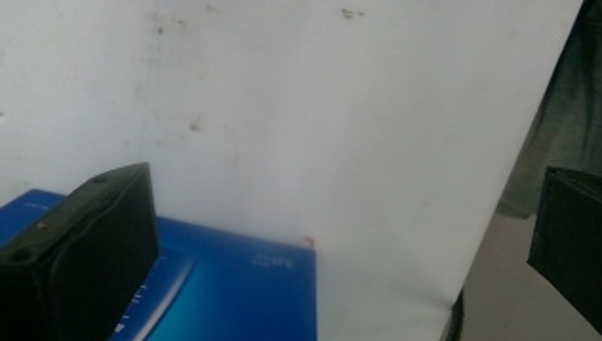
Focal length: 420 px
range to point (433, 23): 29.5 centimeters.
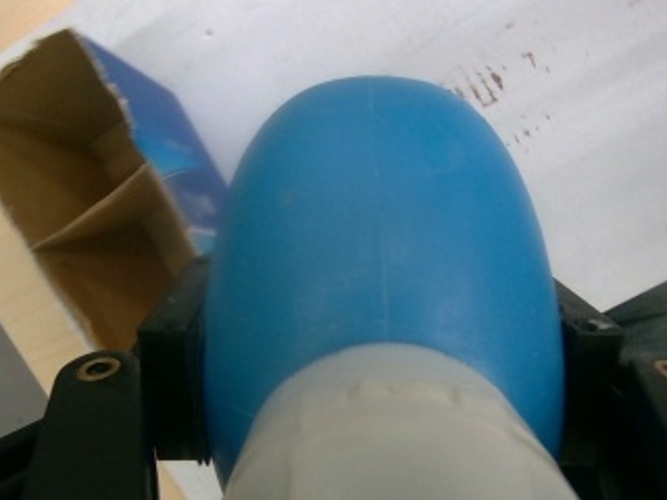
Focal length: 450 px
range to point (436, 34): 41.0 centimeters.
